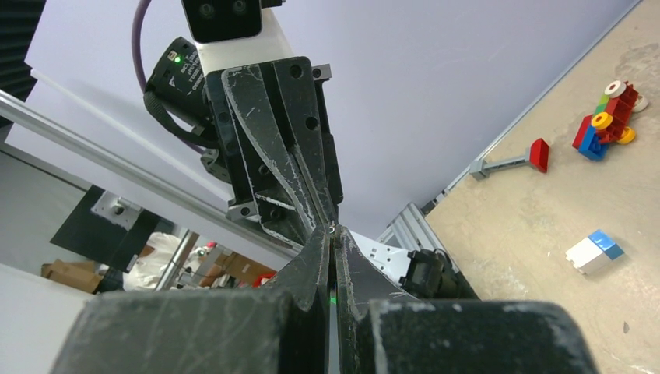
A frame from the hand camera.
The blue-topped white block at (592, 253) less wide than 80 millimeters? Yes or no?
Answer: yes
